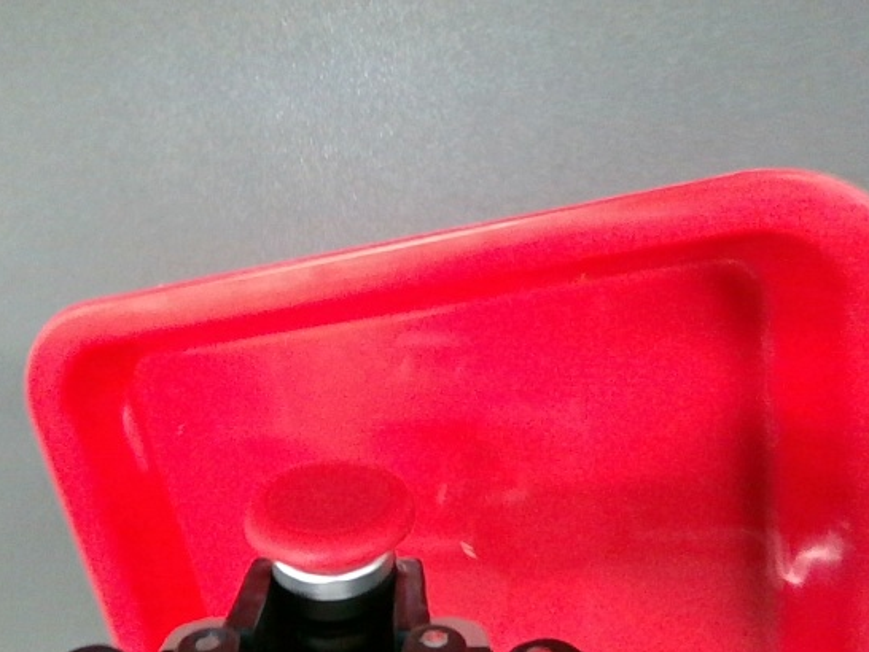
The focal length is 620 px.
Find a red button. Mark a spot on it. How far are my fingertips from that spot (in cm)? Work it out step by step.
Where the fingertips would meet: pixel (338, 621), depth ≈ 16.4 cm
Red button: pixel (330, 517), depth ≈ 13.9 cm
Ahead = object depth - fingertip depth = 13.9 - 16.4 = -2.5 cm
Right of the fingertips ≈ 0.0 cm
Down from the fingertips ≈ -3.3 cm
Straight-line distance = √(ahead² + right² + down²) = √((-2.5)² + 0.0² + (-3.3)²) = 4.1 cm
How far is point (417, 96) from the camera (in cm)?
18.4
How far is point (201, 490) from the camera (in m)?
0.24
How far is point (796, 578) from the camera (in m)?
0.20
